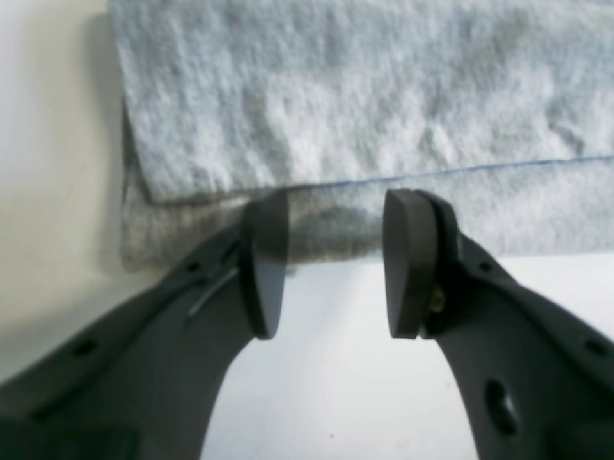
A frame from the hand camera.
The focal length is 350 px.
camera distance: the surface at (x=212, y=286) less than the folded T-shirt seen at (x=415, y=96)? yes
